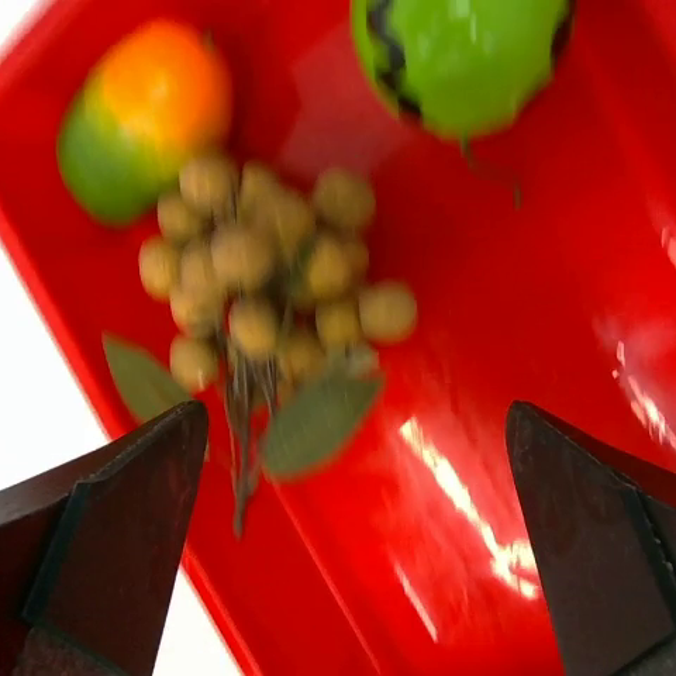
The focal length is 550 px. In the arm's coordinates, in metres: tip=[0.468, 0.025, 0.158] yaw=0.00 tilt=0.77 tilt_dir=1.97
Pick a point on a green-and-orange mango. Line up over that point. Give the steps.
Green-and-orange mango: pixel (152, 104)
Where the gripper would land: (457, 336)
Gap right in the picture ≈ -0.127 m
Gap up in the picture ≈ 0.109 m
Picture right, in the arm's axes = (cos(yaw), sin(yaw)) = (cos(0.00), sin(0.00)) = (1.000, 0.000)
Picture up, in the arm's axes = (-sin(yaw), cos(yaw)) = (0.000, 1.000)
Move = gap right * picture right + gap up * picture up = -0.127 * (1.000, 0.000) + 0.109 * (0.000, 1.000) = (-0.127, 0.109) m
New position = tip + move = (0.468, 0.025) + (-0.127, 0.109) = (0.341, 0.134) m
Distance to move = sqrt((-0.127)^2 + 0.109^2) = 0.167 m
Lined up to begin with (within 0.02 m)? 0.167 >= 0.02, so no
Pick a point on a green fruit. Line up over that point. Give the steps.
Green fruit: pixel (459, 64)
Where the gripper would land: (457, 336)
Gap right in the picture ≈ 0.014 m
Gap up in the picture ≈ 0.106 m
Picture right, in the arm's axes = (cos(yaw), sin(yaw)) = (cos(0.00), sin(0.00)) = (1.000, 0.000)
Picture up, in the arm's axes = (-sin(yaw), cos(yaw)) = (0.000, 1.000)
Move = gap right * picture right + gap up * picture up = 0.014 * (1.000, 0.000) + 0.106 * (0.000, 1.000) = (0.014, 0.106) m
New position = tip + move = (0.468, 0.025) + (0.014, 0.106) = (0.482, 0.131) m
Distance to move = sqrt(0.014^2 + 0.106^2) = 0.107 m
Lined up to begin with (within 0.02 m)? 0.107 >= 0.02, so no
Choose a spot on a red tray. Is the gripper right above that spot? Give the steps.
Red tray: pixel (628, 303)
Where the gripper would land: (457, 336)
Gap right in the picture ≈ 0.077 m
Gap up in the picture ≈ 0.018 m
Picture right, in the arm's axes = (cos(yaw), sin(yaw)) = (cos(0.00), sin(0.00)) = (1.000, 0.000)
Picture up, in the arm's axes = (-sin(yaw), cos(yaw)) = (0.000, 1.000)
Move = gap right * picture right + gap up * picture up = 0.077 * (1.000, 0.000) + 0.018 * (0.000, 1.000) = (0.077, 0.018) m
New position = tip + move = (0.468, 0.025) + (0.077, 0.018) = (0.545, 0.043) m
Distance to move = sqrt(0.077^2 + 0.018^2) = 0.079 m
Lined up (within 0.02 m)? 0.079 >= 0.02, so no
